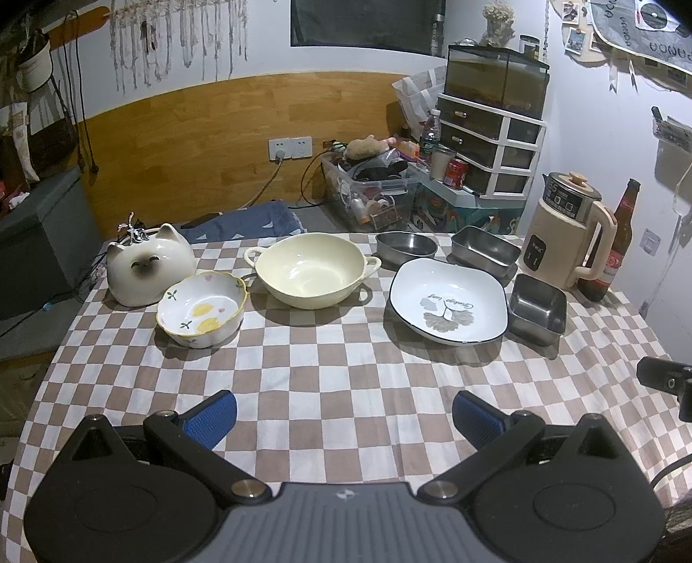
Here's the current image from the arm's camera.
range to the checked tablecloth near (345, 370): 41.9 centimetres
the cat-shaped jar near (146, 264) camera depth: 48.0 centimetres
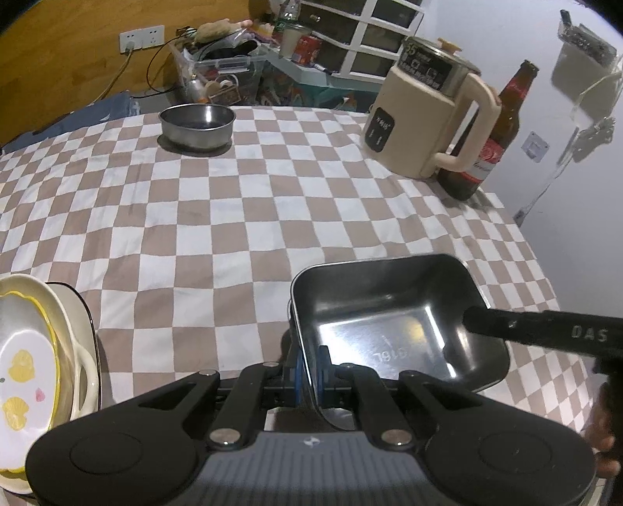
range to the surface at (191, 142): 33.3 centimetres
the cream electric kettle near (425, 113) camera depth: 33.4 centimetres
